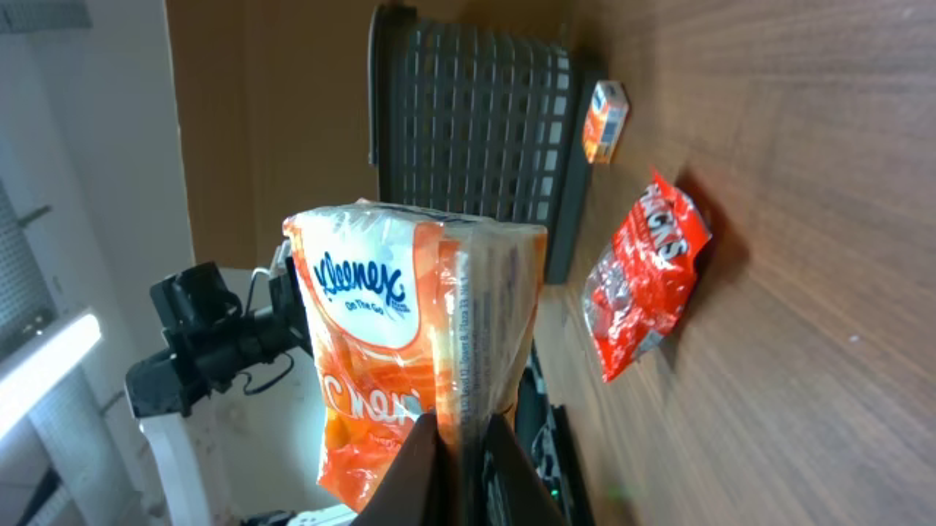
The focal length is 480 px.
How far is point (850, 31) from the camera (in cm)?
21.3
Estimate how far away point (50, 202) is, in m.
2.224
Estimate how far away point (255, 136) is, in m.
0.896
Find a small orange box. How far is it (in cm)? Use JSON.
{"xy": [609, 107], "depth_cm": 48.3}
